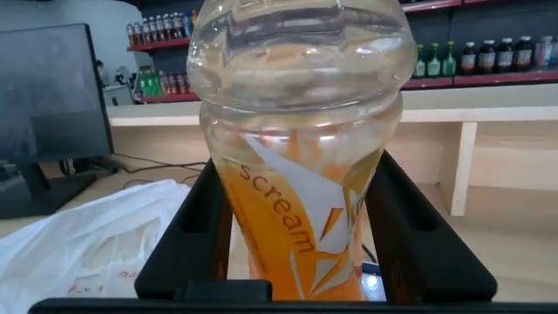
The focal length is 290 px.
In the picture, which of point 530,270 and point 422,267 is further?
point 530,270

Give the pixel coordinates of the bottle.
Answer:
(300, 174)

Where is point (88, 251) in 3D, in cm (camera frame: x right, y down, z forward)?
(-30.9, 15.4, 46.1)

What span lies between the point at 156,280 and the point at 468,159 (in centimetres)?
46.2

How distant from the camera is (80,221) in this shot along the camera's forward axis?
1.469 feet

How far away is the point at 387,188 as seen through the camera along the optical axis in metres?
0.09

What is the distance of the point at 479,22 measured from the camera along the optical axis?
164.6 centimetres

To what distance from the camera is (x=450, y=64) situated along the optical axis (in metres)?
1.59

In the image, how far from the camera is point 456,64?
1.62m

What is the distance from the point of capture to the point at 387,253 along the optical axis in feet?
0.29

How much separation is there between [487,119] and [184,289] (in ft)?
1.47

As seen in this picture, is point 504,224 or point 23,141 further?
point 23,141

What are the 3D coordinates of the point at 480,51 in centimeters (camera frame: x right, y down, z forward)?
(110.7, -57.6, 156.5)

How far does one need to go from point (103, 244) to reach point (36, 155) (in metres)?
0.32

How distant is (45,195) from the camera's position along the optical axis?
67.6cm

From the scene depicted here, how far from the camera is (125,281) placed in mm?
403

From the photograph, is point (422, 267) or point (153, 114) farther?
point (153, 114)

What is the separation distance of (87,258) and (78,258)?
0.01 metres
